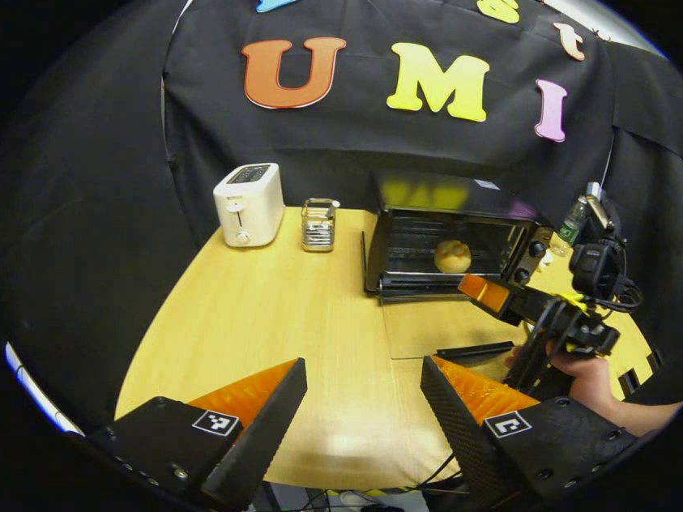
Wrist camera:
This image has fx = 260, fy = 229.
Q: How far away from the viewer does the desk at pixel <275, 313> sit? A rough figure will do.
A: About 45 centimetres
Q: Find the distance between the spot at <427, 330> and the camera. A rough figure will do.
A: About 42 centimetres
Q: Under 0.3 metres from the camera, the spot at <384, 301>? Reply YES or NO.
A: NO
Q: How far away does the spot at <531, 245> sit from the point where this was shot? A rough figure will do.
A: About 39 centimetres
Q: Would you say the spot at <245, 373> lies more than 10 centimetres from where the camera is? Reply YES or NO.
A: YES
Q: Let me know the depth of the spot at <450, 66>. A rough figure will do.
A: About 58 centimetres
